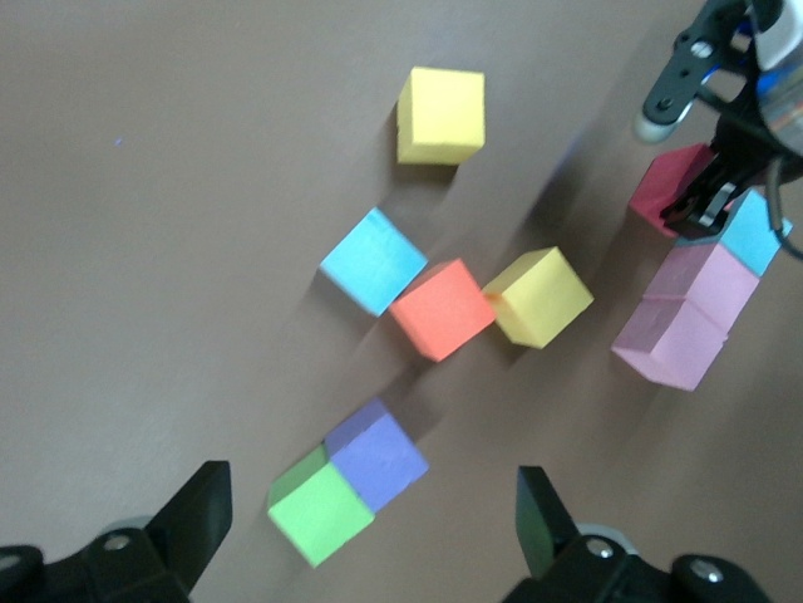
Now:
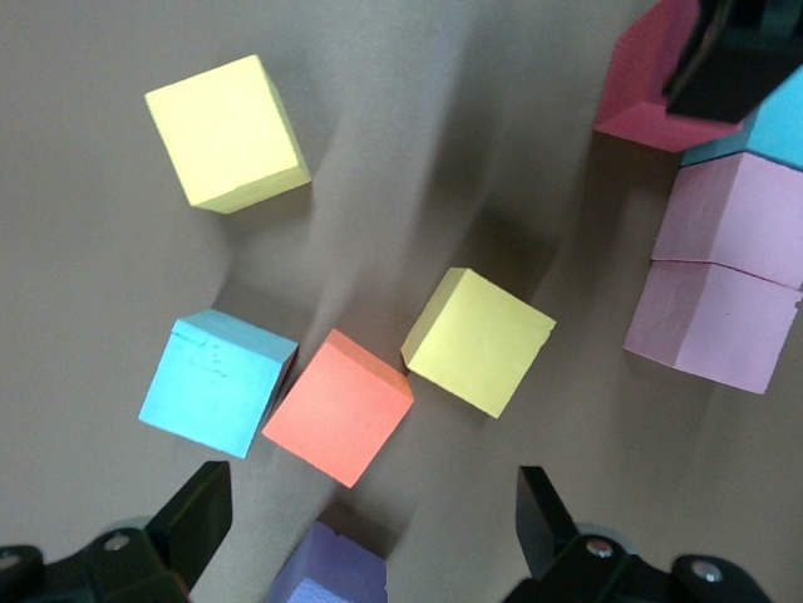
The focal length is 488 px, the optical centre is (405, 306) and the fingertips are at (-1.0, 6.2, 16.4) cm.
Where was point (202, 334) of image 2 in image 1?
[386, 224]
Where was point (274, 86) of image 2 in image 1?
[484, 95]
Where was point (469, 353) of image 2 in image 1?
[540, 299]
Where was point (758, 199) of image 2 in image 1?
[719, 272]
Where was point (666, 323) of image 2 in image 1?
[647, 332]
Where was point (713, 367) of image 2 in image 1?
[671, 363]
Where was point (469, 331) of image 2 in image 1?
[544, 285]
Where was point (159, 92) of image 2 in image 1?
[421, 69]
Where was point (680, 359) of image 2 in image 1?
[653, 353]
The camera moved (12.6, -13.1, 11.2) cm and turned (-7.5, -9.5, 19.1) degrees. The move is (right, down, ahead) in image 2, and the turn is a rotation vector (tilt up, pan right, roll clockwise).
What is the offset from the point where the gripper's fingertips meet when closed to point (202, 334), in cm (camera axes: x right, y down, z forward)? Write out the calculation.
Match in image 1: (386, 224)
Lens distortion: small
With the camera's turn undone = (386, 224) rotated by (7.5, 9.5, -19.1) degrees = (429, 155)
Shift in x = 429 - 202 = 227 px
Pixels from centre = 429 - 405 = 24 px
Depth = (focal length · move right - pixels from centre · move ahead) / shift = (488 · 12.6 - 24 · 11.2) / 227 = (6148.8 - 268.8) / 227 = 5880 / 227 = 25.9 cm
Right of the camera = (x - centre x) · depth / focal length = (202 - 405) · 25.9 / 488 = -10.8 cm
Down from the camera = (y - centre y) · depth / focal length = (334 - 306) · 25.9 / 488 = 1.5 cm
From the fingertips = (right, down, depth) - fingertips = (-10.8, 1.5, 25.9) - (-1.0, 6.2, 16.4) = (-9.8, -4.7, 9.5) cm
Between the fingers? no
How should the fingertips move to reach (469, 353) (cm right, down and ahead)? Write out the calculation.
Match in image 1: (540, 299)
Lens distortion: small
With the camera's turn undone = (540, 299) rotated by (7.5, 9.5, -19.1) degrees = (612, 172)
Shift in y = 172 - 353 = -181 px
Pixels from centre = 172 - 306 = -134 px
Depth = (focal length · move down - pixels from centre · move ahead) / shift = (488 · (-13.1) - (-134) · 11.2) / (-181) = (-6392.8 - (-1500.8)) / (-181) = -4892 / (-181) = 27.0 cm
Right of the camera = (x - centre x) · depth / focal length = (469 - 405) · 27.0 / 488 = 3.5 cm
Down from the camera = (y - centre y) · depth / focal length = (353 - 306) · 27.0 / 488 = 2.6 cm
From the fingertips = (right, down, depth) - fingertips = (3.5, 2.6, 27.0) - (-1.0, 6.2, 16.4) = (4.5, -3.6, 10.6) cm
Between the fingers? no
